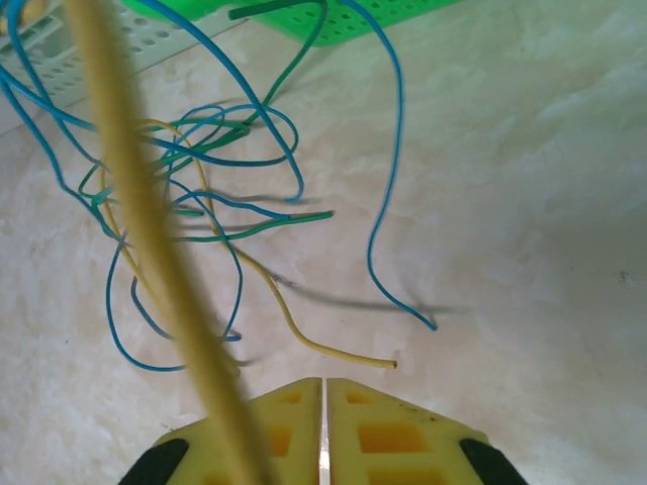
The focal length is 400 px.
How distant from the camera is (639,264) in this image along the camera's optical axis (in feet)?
0.455

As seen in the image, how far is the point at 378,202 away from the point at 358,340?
0.067m

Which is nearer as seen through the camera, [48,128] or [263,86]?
[263,86]

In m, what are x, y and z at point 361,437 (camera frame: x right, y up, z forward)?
(0.007, -0.033, 0.069)

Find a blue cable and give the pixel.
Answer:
(395, 153)

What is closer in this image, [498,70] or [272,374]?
[498,70]

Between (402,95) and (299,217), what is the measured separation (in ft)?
0.265

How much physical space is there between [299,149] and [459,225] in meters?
0.098

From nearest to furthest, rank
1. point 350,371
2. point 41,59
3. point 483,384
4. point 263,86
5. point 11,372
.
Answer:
point 483,384 → point 350,371 → point 263,86 → point 41,59 → point 11,372

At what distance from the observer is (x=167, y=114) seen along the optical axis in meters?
0.286

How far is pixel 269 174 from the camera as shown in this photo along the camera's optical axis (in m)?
0.231

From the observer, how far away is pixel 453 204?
0.174 metres

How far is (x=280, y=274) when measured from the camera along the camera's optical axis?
0.720 feet

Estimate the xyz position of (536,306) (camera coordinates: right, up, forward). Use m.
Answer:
(0.083, -0.023, 0.154)

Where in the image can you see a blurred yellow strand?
[151, 252]

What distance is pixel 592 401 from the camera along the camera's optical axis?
0.142 m

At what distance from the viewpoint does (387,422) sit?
71 mm

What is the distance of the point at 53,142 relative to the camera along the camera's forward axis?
14.73 inches

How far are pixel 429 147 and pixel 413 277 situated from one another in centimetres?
6.0
